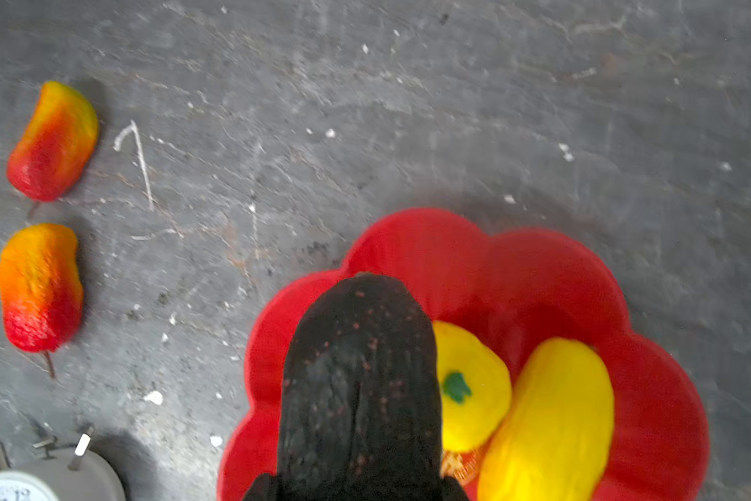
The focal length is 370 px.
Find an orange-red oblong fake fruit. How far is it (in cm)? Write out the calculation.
Position in the image: (56, 145)
Endpoints: (31, 197), (79, 92)
Size in the image = sqrt((79 - 31)**2 + (197 - 92)**2) = 115 px
Real size ~ 7.7 cm
Distance = focal length * real size / size in the image = 370 * 7.7 / 115 = 24.8 cm
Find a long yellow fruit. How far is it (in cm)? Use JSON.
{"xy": [550, 447], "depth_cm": 19.0}
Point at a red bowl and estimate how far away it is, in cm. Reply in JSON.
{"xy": [520, 285], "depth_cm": 22.5}
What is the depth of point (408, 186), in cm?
26.9
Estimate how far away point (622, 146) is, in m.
0.27
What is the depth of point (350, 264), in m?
0.21
